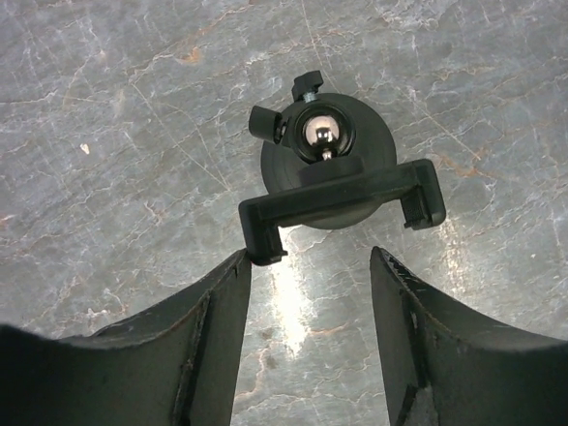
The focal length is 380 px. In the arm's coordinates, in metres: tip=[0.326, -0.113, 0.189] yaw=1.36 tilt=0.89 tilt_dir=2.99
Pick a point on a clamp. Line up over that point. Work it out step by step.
Clamp: at (341, 200)
Spot straight below the gripper: (328, 231)
Offset right in the picture ≈ 0.012 m
Offset up in the picture ≈ 0.021 m
Picture right, in the arm's axes = (cos(yaw), sin(yaw)) = (cos(1.36), sin(1.36)) = (0.209, 0.978)
Picture up, in the arm's axes = (-sin(yaw), cos(yaw)) = (-0.978, 0.209)
Move = offset right · picture right + offset up · picture up = 0.012 · (0.209, 0.978) + 0.021 · (-0.978, 0.209) = (-0.018, 0.016) m
New position = tip + move = (0.326, -0.113) + (-0.018, 0.016) = (0.308, -0.097) m
Length of the move = √((-0.018)² + 0.016²) = 0.024 m
Lined up already (within 0.02 m)? 0.024 ≥ 0.02, so no
